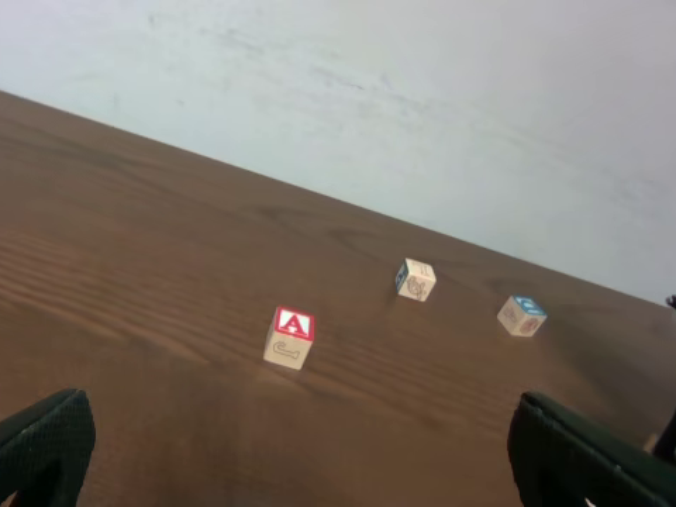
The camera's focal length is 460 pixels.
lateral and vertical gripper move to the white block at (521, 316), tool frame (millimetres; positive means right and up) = (227, -190)
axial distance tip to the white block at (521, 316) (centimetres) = 31.9
